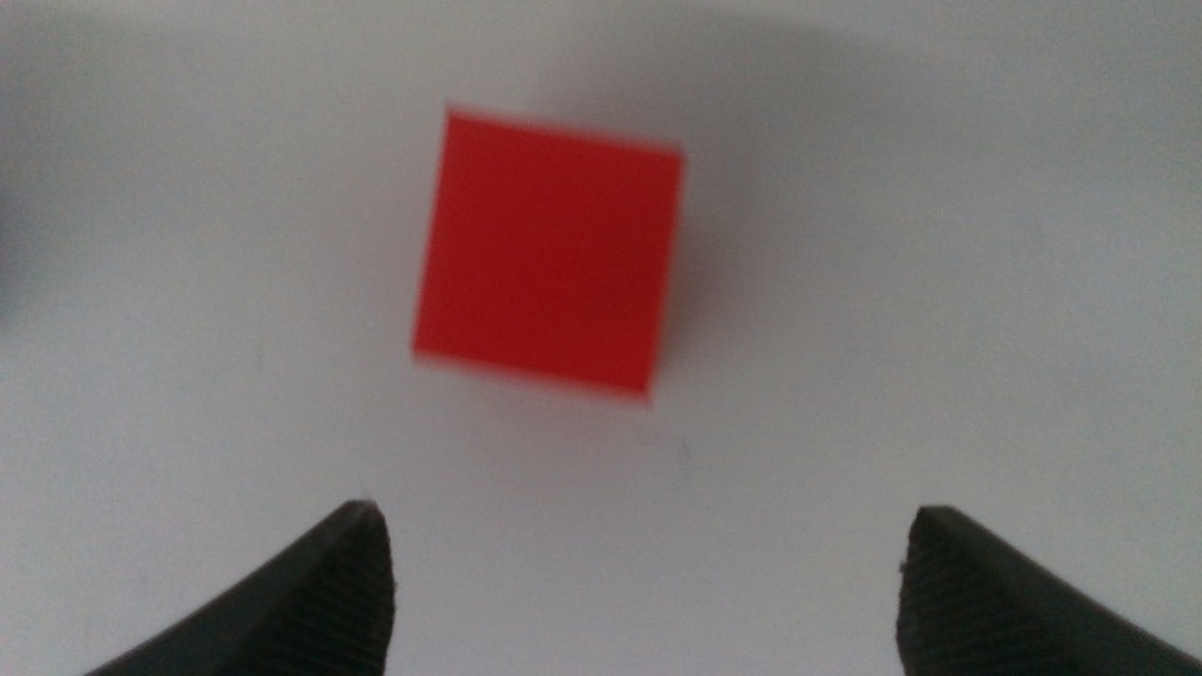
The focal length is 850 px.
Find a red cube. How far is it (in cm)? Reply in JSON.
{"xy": [553, 228], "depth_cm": 17.3}
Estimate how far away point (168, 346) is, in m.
0.228
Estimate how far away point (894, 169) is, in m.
0.223
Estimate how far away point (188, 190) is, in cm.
22.8
